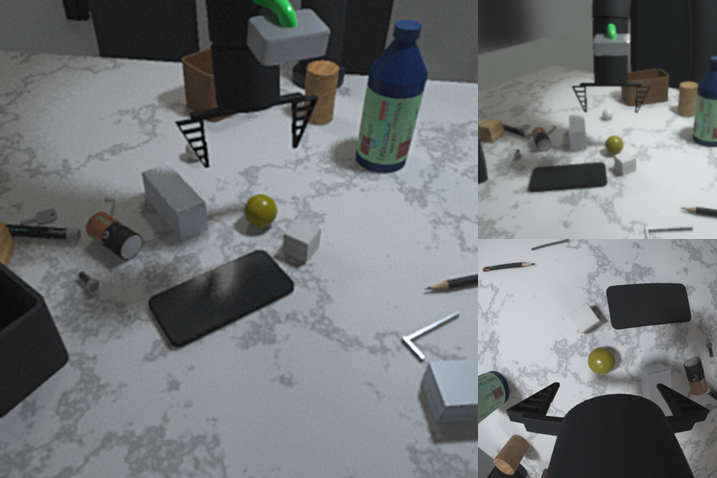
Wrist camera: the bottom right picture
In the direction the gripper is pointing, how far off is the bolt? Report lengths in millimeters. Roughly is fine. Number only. 90
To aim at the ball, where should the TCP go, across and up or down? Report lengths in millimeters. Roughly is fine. left 7 / up 6
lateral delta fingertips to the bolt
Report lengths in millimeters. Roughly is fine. right 195
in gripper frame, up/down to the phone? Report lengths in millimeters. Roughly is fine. up 81
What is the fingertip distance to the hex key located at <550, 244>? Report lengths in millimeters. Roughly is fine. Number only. 254
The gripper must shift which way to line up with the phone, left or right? right
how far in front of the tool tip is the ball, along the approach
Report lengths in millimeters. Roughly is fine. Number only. 53
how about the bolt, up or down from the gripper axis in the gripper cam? up
